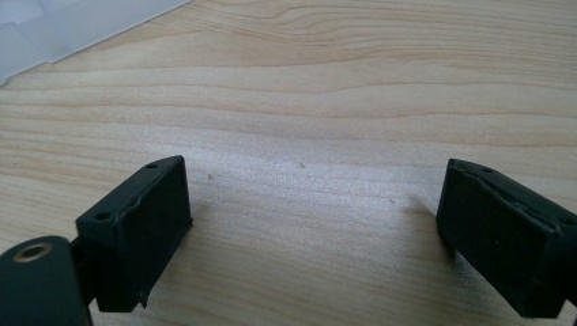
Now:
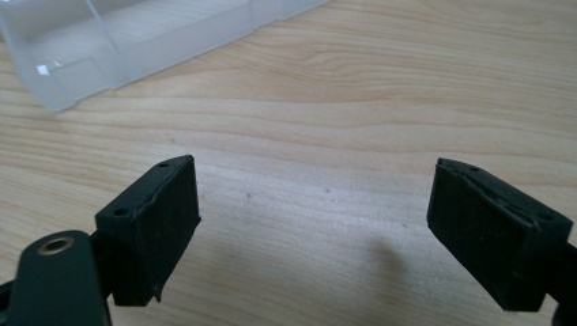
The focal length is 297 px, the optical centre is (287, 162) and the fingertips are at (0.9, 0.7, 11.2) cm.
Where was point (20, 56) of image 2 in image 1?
out of view
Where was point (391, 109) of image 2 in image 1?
[374, 68]
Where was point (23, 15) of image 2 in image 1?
out of view
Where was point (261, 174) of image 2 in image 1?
[225, 151]
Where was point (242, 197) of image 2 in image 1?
[203, 179]
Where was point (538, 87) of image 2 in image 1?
[543, 35]
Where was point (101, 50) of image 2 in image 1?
[24, 14]
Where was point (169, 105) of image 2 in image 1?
[118, 78]
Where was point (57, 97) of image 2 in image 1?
out of view
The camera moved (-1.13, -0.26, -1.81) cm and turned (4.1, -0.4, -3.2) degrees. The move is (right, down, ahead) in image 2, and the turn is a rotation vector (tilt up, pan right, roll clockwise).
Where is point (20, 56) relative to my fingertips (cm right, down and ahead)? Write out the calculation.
In image 1: out of view, so can't triangulate
Estimated depth ≈ 14.8 cm
Right of the camera = (x - centre x) × depth / focal length = (20 - 287) × 14.8 / 297 = -13.3 cm
Down from the camera = (y - centre y) × depth / focal length = (56 - 162) × 14.8 / 297 = -5.3 cm
Offset = (right, down, depth) - fingertips = (-13.3, -5.3, 14.8) - (0.9, 0.7, 11.2) = (-14.2, -6.0, 3.6) cm
Would the fingertips close on that exact spot? no
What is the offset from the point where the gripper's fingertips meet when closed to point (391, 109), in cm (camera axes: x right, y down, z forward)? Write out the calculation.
In image 1: (374, 68)
Lens distortion: small
With the camera's turn undone = (374, 68) rotated by (-4.1, 0.4, 3.2) degrees = (379, 96)
Disparity in y = 96 - 109 = -13 px
Pixels from centre = 96 - 162 = -66 px
Depth = (focal length × move down - pixels from centre × move ahead) / disparity = (297 × (-0.26) - (-66) × (-1.81)) / (-13) = (-77.22 - 119.46) / (-13) = -196.68 / (-13) = 15.1 cm
Right of the camera = (x - centre x) × depth / focal length = (391 - 287) × 15.1 / 297 = 5.3 cm
Down from the camera = (y - centre y) × depth / focal length = (109 - 162) × 15.1 / 297 = -2.7 cm
Offset = (right, down, depth) - fingertips = (5.3, -2.7, 15.1) - (0.9, 0.7, 11.2) = (4.4, -3.4, 3.9) cm
Would the fingertips close on that exact spot? no
